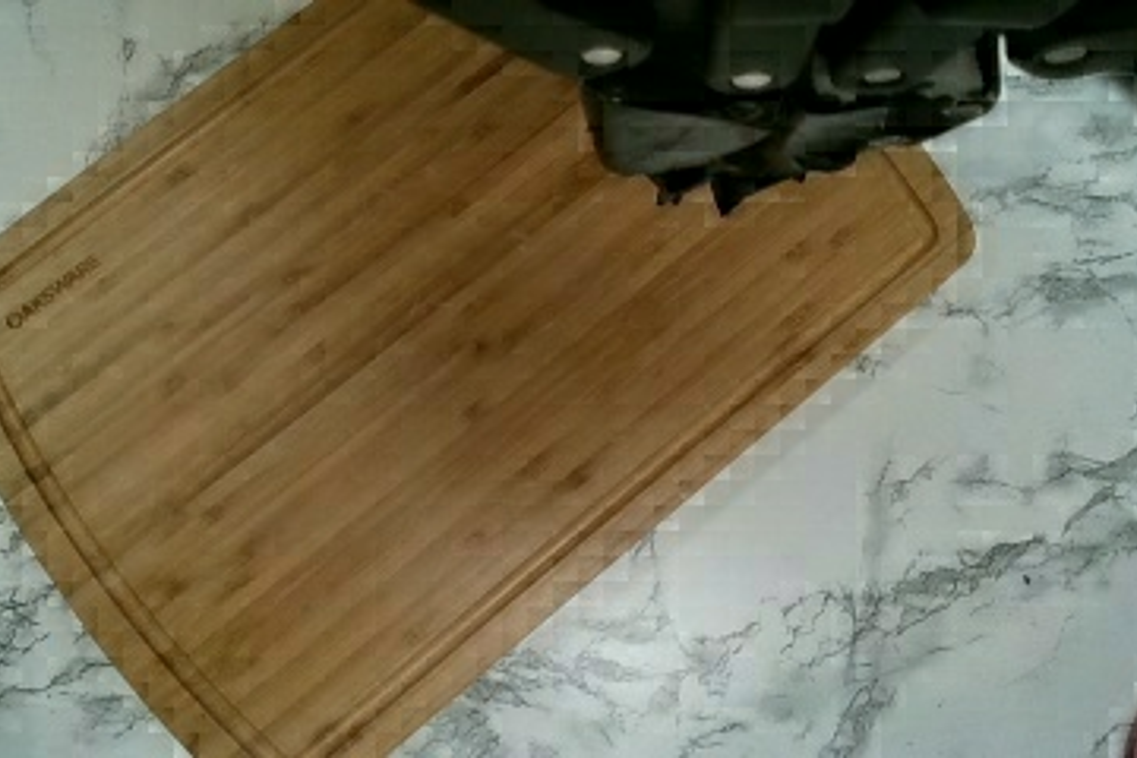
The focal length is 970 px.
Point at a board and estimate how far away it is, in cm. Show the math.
Pixel: (364, 412)
Opposite edges: (228, 67), (631, 541)
Span in pixels = √((631 - 228)² + (541 - 67)²) = 622 px
Actual span ≈ 29.0 cm
Distance = focal length · actual span / span in pixels = 970 · 29.0 / 622 = 45.2 cm
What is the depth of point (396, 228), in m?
0.445
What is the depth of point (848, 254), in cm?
43.4
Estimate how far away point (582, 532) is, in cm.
41.5
